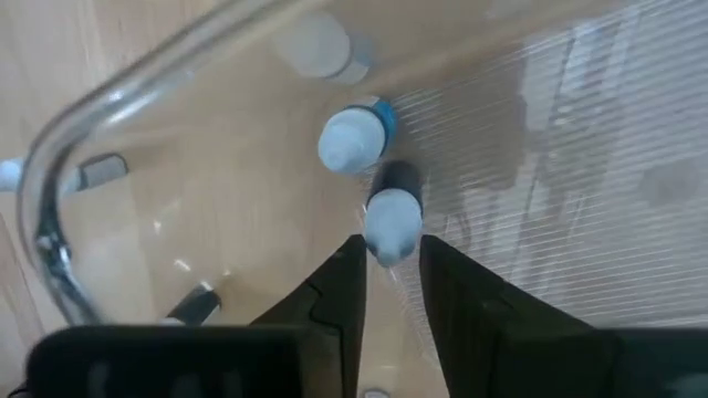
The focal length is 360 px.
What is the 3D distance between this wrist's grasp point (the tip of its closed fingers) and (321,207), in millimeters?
54

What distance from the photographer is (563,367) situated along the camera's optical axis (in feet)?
0.145

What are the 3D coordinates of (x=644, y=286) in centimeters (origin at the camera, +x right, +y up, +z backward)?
(11.5, -3.5, -13.8)

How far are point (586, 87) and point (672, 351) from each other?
0.355 ft

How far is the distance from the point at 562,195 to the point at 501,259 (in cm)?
3.5

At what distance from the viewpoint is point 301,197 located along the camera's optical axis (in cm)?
15.5

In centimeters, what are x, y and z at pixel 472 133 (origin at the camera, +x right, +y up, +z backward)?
(4.4, 2.3, -13.0)

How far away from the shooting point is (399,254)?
95 mm

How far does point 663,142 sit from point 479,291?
9.9 centimetres

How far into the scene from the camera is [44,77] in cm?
16.1

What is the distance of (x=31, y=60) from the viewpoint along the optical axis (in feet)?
0.520

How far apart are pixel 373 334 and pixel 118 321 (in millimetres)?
159

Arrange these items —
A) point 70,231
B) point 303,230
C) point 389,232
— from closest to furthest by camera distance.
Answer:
point 389,232, point 303,230, point 70,231

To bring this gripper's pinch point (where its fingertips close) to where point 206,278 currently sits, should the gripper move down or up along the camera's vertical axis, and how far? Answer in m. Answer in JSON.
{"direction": "down", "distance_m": 0.024}

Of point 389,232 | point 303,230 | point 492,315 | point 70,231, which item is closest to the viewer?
point 492,315

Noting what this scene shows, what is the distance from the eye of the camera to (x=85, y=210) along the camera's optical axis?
18.7cm

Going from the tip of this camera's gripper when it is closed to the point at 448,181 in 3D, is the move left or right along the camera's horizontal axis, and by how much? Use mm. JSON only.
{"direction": "right", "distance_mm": 27}

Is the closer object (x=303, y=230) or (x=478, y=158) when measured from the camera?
(x=478, y=158)

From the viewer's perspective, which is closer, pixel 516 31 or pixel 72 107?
pixel 516 31

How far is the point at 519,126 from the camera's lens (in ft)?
0.412

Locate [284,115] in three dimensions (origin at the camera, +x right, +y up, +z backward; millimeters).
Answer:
(-27, 33, -143)

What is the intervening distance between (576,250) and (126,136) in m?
0.200

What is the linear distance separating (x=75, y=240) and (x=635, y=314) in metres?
0.276

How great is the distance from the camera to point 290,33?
130 millimetres

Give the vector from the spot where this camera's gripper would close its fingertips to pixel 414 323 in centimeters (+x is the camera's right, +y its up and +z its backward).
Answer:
(1.9, -4.1, -5.9)

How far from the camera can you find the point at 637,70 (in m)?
0.112
